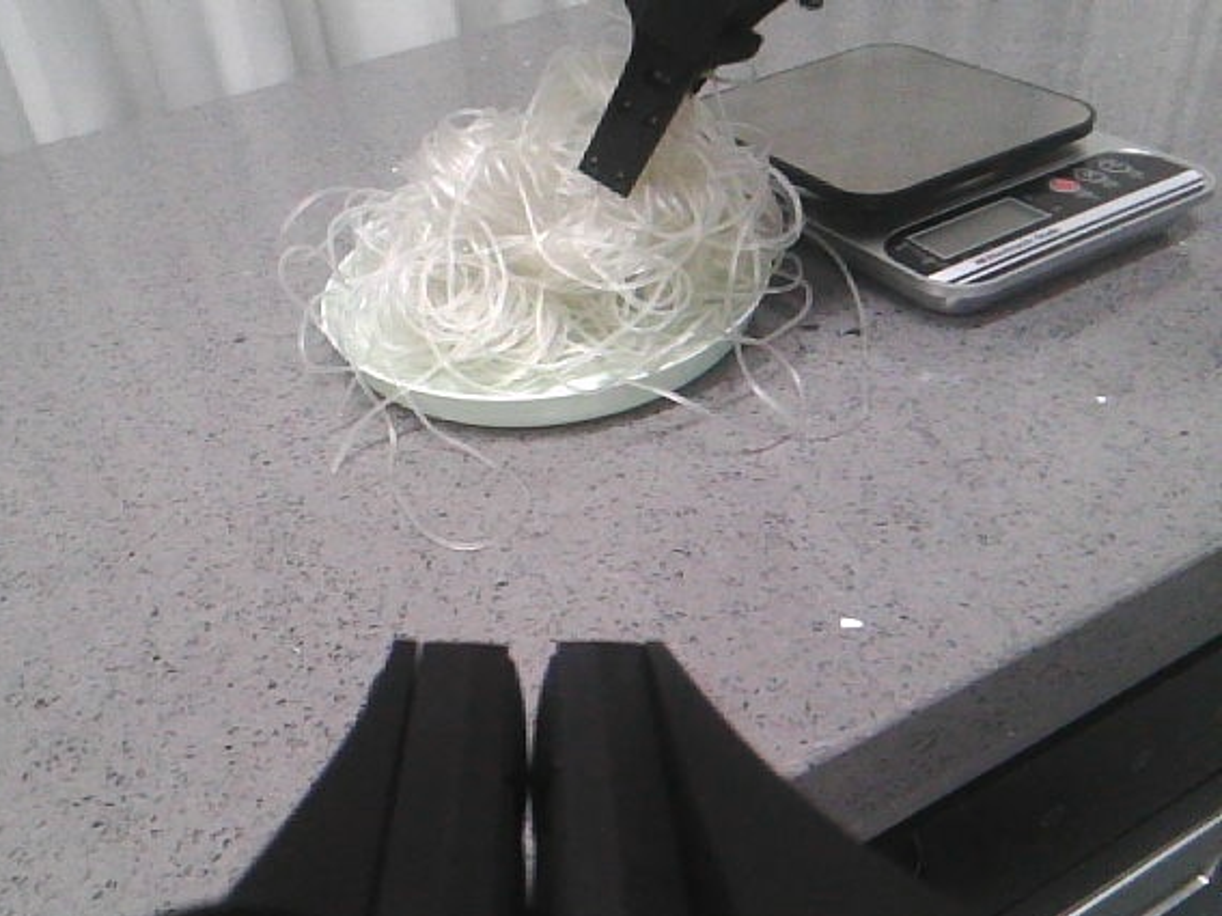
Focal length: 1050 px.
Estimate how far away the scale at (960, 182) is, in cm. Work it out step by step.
True size ≈ 18.1 cm
Edge pixels: (726, 111), (1123, 244)
Size in pixels = √((1123 - 726)² + (244 - 111)²) = 419 px
Depth = focal length · true size / size in pixels = 1050 · 18.1 / 419 = 45.4 cm
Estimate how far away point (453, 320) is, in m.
0.383
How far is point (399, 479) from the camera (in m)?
0.371
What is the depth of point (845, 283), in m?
0.439
